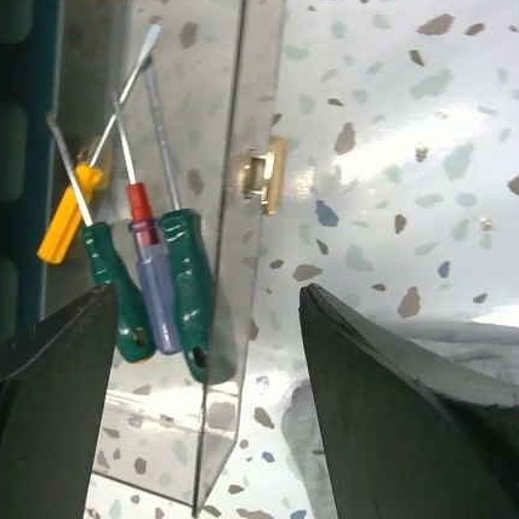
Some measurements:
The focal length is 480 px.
### From the camera's view, does the green handle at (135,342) add to the count of things on the gripper's left side?
A) no B) yes
B

### Seen from the wrist camera, if a straight sideways move brings the gripper against the green handle, which side of the green handle, right or left, stays untouched?
A) left B) right
A

